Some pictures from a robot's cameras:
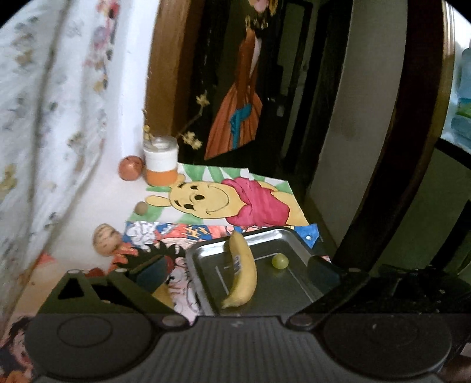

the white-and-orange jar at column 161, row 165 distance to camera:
480 mm.
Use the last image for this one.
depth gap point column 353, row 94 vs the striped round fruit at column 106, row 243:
871 mm.
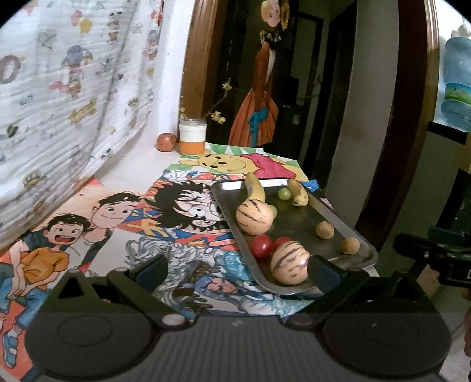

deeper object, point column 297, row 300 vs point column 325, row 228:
Point column 325, row 228.
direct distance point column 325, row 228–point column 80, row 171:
430 mm.
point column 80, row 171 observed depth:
312 mm.
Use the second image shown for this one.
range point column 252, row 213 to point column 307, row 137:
2462 mm.
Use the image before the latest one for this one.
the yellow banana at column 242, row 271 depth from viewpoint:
296 mm.
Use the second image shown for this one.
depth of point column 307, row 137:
2478 mm.
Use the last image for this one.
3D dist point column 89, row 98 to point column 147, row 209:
224 mm.
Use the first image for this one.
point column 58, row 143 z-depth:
243 mm.
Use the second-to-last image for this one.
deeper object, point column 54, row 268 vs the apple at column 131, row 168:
The apple at column 131, row 168.
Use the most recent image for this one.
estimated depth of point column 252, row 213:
308 mm.
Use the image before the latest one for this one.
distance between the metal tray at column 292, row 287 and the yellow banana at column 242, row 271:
86 mm.
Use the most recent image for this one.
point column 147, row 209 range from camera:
346 mm.
